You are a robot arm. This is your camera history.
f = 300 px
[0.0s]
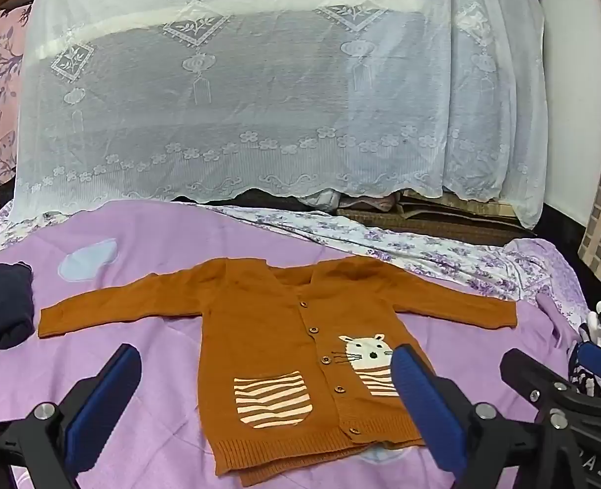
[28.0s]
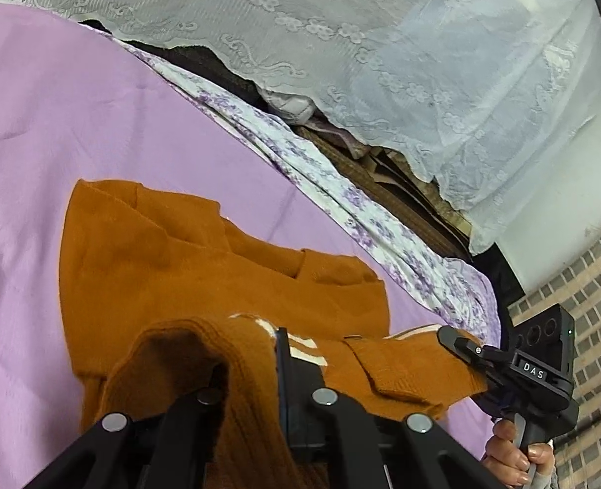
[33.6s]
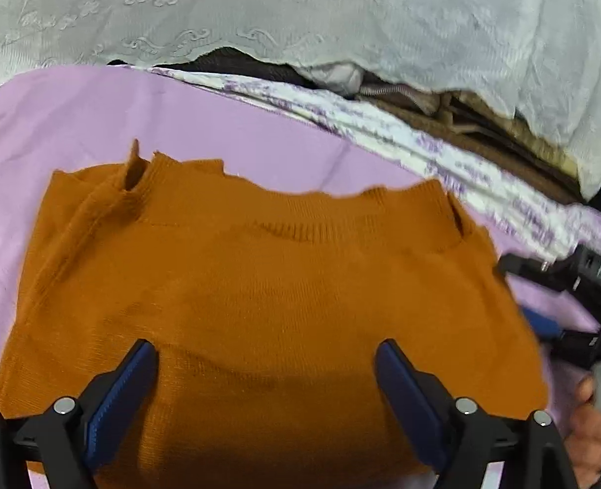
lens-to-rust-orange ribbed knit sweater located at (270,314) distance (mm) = 131
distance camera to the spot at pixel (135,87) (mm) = 329
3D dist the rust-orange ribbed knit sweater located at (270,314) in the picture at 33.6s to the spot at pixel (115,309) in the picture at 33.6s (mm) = 72
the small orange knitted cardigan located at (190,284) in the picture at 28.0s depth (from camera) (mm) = 206
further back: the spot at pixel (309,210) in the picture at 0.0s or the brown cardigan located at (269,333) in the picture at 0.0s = spot at pixel (309,210) in the picture at 0.0s
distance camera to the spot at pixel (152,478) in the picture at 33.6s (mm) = 78
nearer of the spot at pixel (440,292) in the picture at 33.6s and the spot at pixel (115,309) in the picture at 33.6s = spot at pixel (115,309) in the picture at 33.6s
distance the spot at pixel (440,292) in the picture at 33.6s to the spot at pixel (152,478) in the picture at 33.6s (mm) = 171
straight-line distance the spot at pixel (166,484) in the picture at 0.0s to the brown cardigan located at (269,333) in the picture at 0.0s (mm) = 256
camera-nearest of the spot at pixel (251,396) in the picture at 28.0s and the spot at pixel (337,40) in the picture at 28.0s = spot at pixel (251,396) in the picture at 28.0s
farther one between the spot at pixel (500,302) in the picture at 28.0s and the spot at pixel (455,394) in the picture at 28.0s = spot at pixel (500,302) in the picture at 28.0s
